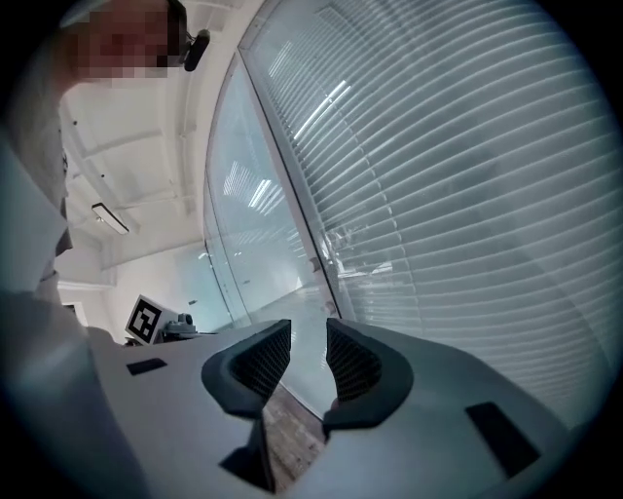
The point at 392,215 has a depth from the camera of 217 millimeters.
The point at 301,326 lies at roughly 498 millimeters from the camera.
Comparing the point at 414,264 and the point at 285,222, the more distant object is the point at 285,222.
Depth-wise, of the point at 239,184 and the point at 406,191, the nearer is the point at 406,191.
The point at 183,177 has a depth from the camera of 2297 millimeters.
